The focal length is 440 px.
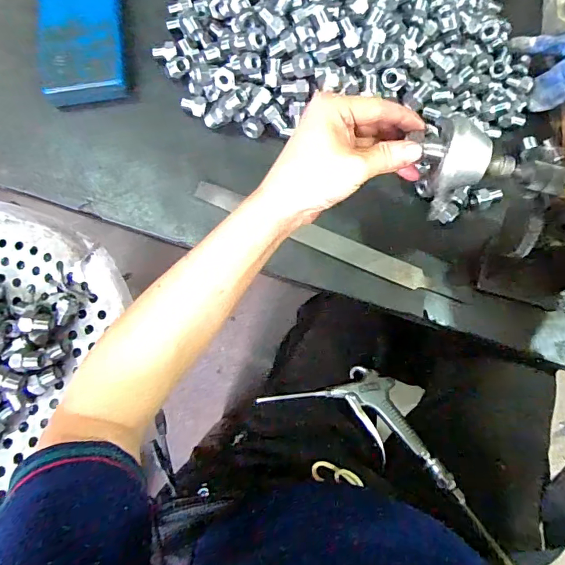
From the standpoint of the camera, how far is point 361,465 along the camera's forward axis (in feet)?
1.684

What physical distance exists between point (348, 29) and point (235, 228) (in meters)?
0.274

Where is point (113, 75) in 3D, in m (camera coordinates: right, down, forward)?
(-0.190, -0.233, 0.478)

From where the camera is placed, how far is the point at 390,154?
0.299 metres

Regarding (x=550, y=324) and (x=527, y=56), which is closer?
(x=550, y=324)

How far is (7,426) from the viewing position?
0.464 metres

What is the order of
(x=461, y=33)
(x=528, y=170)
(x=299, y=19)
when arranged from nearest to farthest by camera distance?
(x=528, y=170) → (x=299, y=19) → (x=461, y=33)

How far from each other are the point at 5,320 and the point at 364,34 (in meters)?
0.484

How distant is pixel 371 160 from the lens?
0.956 ft

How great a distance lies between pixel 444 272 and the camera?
1.501 ft

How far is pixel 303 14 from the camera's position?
16.95 inches

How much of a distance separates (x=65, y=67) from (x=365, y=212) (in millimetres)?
368

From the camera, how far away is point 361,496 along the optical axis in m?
0.485

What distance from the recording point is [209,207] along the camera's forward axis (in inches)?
18.77

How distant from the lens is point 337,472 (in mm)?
510

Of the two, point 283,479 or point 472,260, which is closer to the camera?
point 472,260

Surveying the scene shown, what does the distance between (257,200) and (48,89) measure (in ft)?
1.076

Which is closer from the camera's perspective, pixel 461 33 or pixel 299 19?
pixel 299 19

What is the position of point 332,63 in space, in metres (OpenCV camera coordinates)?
(0.053, -0.233, 0.450)

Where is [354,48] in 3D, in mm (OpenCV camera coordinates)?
(74, -242, 434)

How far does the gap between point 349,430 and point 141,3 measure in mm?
583

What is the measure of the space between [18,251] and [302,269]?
0.335m

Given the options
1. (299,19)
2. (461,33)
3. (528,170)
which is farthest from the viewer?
(461,33)
